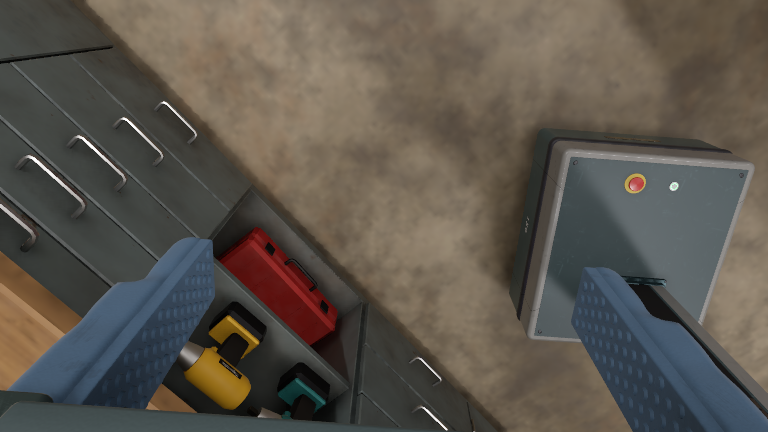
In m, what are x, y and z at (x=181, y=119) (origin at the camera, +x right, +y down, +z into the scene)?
(-0.460, -0.219, 1.205)

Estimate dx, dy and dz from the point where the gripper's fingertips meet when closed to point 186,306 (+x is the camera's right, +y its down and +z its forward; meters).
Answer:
(-0.055, 0.003, -0.024)

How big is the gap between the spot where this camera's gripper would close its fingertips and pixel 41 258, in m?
0.700

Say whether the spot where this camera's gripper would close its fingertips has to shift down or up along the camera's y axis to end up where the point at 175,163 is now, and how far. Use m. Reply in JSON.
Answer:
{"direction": "up", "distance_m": 0.131}

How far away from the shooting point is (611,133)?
1.391 m

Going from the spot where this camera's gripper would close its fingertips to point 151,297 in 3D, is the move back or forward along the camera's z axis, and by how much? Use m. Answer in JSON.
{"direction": "back", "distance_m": 0.037}

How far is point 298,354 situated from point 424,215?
58.4cm

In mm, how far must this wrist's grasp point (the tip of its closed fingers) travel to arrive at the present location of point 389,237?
1396

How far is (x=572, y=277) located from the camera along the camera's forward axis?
1.304 meters

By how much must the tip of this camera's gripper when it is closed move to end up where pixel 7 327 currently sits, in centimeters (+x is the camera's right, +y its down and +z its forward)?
(-43.3, 10.7, 44.1)

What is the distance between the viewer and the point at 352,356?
1268mm

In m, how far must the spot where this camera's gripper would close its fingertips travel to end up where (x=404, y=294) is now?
1.481

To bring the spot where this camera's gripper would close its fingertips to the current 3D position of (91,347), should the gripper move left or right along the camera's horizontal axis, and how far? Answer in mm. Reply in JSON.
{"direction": "left", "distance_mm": 61}

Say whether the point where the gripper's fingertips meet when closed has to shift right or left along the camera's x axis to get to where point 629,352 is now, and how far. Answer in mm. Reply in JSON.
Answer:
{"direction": "right", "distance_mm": 55}

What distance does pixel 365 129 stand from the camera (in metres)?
1.443

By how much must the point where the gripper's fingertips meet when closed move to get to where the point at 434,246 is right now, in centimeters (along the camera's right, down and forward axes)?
(14.6, 7.0, 140.3)

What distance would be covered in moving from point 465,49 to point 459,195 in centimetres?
39.7

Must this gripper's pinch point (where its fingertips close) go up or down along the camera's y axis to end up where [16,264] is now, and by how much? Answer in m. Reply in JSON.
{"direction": "down", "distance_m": 0.037}

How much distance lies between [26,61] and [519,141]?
1.127 meters

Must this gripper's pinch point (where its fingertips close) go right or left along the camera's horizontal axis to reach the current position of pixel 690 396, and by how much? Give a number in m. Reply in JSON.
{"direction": "right", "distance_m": 0.057}
